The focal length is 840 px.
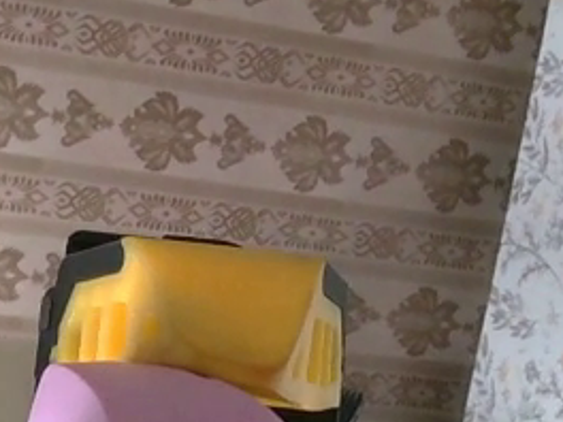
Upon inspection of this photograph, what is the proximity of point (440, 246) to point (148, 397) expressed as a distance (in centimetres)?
72.1

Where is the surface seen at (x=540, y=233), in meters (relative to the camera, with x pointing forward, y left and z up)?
(0.663, -0.202, -0.018)

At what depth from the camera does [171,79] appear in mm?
714

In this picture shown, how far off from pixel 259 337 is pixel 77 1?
0.616 meters

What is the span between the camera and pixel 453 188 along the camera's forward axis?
0.788 metres

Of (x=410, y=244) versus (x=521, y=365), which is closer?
(x=521, y=365)

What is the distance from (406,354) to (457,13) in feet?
1.053

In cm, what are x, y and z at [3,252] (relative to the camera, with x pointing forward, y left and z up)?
(70.7, 24.1, -3.6)

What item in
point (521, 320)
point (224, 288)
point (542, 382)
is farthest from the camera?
point (521, 320)

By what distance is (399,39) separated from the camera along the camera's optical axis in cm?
75.3

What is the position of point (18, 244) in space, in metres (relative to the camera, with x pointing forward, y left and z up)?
(0.708, 0.228, -0.029)

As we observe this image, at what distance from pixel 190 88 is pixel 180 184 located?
0.275ft

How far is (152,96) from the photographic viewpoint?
0.713 m

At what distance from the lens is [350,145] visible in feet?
2.492

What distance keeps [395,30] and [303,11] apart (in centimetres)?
8.5

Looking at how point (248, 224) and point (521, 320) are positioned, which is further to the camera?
point (248, 224)

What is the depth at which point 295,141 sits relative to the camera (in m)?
0.748

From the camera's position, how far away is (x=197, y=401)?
9.3cm

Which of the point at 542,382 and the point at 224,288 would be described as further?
the point at 542,382

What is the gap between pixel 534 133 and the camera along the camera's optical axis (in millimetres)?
694

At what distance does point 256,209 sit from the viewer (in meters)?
0.751

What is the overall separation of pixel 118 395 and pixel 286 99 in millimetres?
658

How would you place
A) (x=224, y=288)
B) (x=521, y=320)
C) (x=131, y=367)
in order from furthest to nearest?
(x=521, y=320)
(x=224, y=288)
(x=131, y=367)
